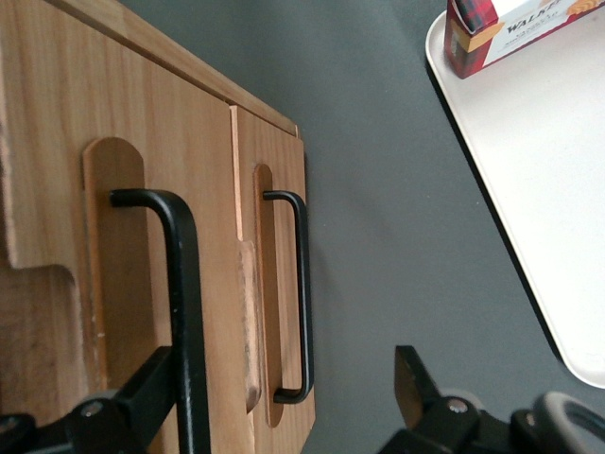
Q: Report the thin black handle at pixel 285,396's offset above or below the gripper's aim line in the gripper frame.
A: 3.8 in down
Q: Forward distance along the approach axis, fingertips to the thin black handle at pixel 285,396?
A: Approximately 4.8 in
